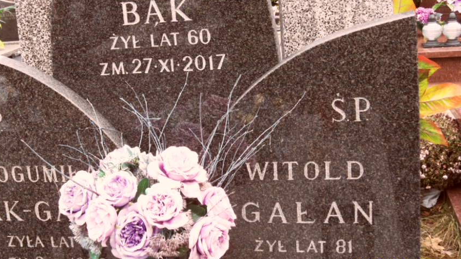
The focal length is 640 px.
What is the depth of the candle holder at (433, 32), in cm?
475.0
